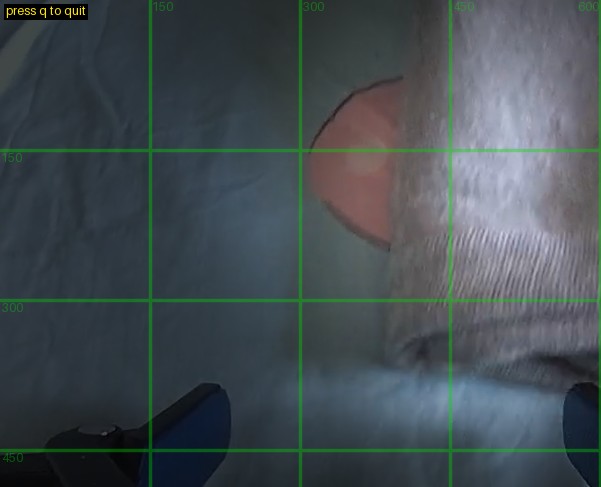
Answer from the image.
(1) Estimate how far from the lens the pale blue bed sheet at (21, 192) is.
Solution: roughly 9.4 in
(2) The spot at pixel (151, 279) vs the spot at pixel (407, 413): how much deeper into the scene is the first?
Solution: roughly 1.3 in
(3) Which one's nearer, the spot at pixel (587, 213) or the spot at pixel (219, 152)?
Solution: the spot at pixel (587, 213)
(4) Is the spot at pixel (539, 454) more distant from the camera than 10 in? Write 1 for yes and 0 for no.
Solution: 0
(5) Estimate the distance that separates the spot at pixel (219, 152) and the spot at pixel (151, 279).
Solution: roughly 2.1 in
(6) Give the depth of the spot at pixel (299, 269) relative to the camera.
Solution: roughly 7.9 in
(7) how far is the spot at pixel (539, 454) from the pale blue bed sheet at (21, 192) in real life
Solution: roughly 7.6 in
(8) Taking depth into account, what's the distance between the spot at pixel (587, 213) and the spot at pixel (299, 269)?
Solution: roughly 3.3 in
